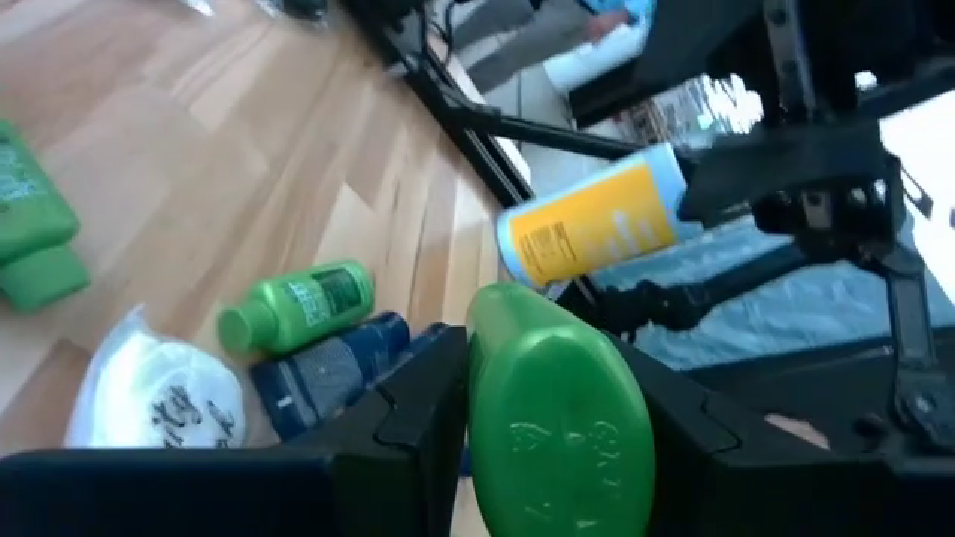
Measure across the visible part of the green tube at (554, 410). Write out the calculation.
Actual size ≈ 2.6 cm
Endpoints: (468, 411), (646, 409)
Size in pixels = √((646 − 468)² + (411 − 409)²) = 178 px
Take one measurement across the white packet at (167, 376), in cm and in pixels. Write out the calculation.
Actual size ≈ 5.6 cm
Endpoints: (85, 376), (235, 376)
Size in pixels = 235 − 85 = 150 px
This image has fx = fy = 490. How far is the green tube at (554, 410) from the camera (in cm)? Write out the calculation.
Depth = focal length × actual size ÷ size in pixels = 490 × 2.6 ÷ 178 = 7.2 cm
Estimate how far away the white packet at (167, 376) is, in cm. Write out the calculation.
Depth = focal length × actual size ÷ size in pixels = 490 × 5.6 ÷ 150 = 18.3 cm
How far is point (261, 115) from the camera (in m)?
0.319
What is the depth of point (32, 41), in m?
0.211
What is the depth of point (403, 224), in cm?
42.6
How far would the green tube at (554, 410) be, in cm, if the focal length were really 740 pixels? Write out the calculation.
Depth = focal length × actual size ÷ size in pixels = 740 × 2.6 ÷ 178 = 10.8 cm
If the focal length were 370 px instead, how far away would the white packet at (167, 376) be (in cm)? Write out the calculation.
Depth = focal length × actual size ÷ size in pixels = 370 × 5.6 ÷ 150 = 13.8 cm
